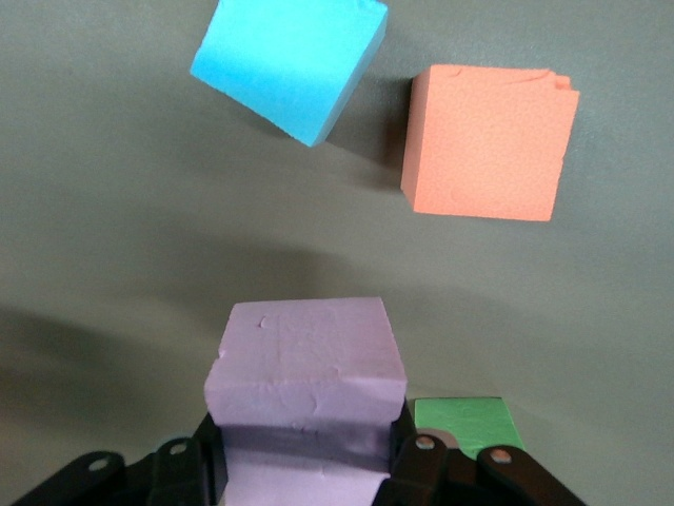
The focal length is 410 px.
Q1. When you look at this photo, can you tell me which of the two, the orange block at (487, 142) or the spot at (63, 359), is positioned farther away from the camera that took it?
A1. the spot at (63, 359)

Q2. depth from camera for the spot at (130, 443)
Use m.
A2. around 0.307 m

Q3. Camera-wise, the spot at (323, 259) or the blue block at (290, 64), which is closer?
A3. the blue block at (290, 64)

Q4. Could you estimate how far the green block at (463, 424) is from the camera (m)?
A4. around 0.254 m

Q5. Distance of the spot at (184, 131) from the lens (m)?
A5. around 0.228 m

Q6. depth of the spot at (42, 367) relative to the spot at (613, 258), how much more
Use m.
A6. around 0.055 m

